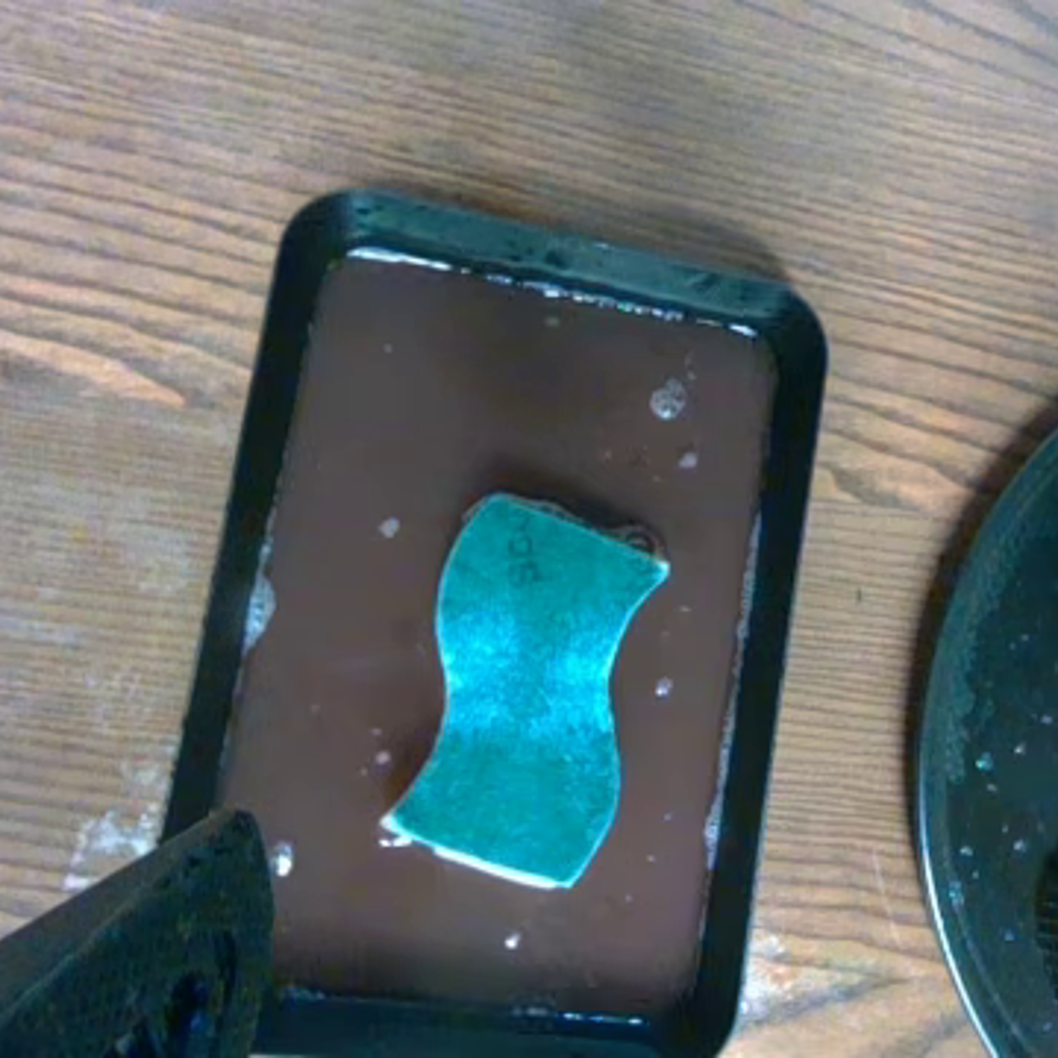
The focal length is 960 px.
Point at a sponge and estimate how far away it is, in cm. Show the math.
Position in the image: (527, 686)
Endpoints: (488, 872), (569, 514)
Apparent span = sqrt((569 - 488)^2 + (872 - 514)^2) = 367 px
True span ≈ 12.1 cm
Depth = focal length * true span / apparent span = 960 * 12.1 / 367 = 31.7 cm
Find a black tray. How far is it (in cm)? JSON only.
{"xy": [1035, 677], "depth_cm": 38.1}
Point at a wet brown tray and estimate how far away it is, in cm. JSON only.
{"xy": [345, 442], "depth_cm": 33.9}
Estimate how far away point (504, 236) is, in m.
0.339
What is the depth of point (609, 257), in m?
0.345
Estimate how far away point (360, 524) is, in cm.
33.7
